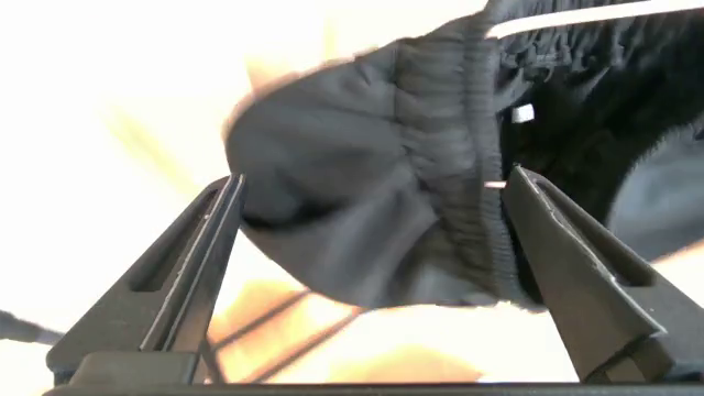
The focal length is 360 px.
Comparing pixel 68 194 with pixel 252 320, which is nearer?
pixel 68 194

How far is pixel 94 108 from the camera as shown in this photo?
1.874 feet

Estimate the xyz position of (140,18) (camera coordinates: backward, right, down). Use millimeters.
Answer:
(-490, -292, -250)

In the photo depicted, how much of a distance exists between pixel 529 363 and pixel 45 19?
4.429 ft

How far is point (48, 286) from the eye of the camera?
81.6 centimetres

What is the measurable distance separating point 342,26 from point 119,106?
44.3 cm

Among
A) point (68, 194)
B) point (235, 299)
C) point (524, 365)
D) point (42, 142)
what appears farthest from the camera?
point (235, 299)

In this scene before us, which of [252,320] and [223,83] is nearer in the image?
[223,83]

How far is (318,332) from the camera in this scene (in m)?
1.203

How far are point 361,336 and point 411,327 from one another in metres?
0.174

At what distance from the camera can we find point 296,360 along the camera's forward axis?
116.0 cm

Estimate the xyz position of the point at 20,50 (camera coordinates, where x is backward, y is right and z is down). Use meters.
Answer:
(-0.455, -0.425, -0.191)

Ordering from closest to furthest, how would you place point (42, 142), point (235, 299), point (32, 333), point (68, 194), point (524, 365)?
point (32, 333), point (42, 142), point (68, 194), point (524, 365), point (235, 299)

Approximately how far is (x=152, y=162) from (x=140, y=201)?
10.4 centimetres

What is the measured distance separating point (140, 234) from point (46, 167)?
291mm

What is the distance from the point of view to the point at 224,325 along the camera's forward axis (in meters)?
1.228

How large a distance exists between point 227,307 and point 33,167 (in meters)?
0.825

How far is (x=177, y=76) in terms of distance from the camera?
58.3cm

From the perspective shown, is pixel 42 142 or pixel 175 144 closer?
pixel 42 142

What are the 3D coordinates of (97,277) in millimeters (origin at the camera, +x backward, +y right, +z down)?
(-887, -637, 201)

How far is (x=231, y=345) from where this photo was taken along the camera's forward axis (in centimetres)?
118.8

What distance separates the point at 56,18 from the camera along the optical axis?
17.72 inches

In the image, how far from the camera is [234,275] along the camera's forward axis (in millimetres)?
1323
